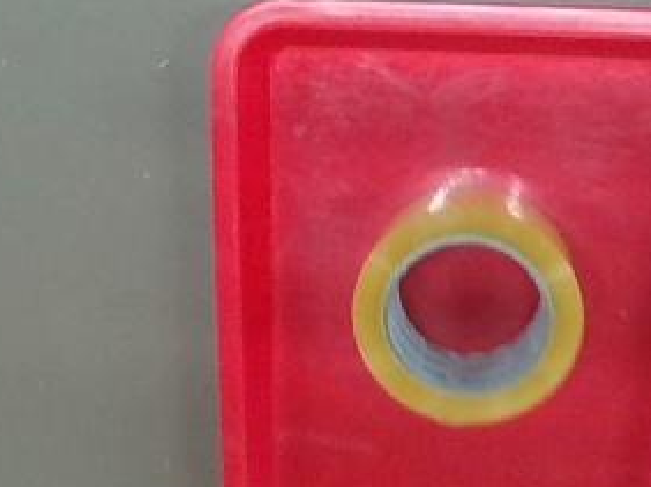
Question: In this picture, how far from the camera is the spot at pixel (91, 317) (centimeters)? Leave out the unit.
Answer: 52.3

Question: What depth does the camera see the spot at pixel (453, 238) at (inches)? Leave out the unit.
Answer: 16.5

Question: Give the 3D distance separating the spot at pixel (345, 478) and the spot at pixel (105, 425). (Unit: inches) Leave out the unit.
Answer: 5.8

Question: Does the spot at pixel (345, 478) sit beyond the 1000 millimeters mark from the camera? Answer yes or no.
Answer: No

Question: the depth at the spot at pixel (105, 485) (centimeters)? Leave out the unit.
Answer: 55.2

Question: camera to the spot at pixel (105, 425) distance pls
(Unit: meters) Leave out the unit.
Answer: 0.540

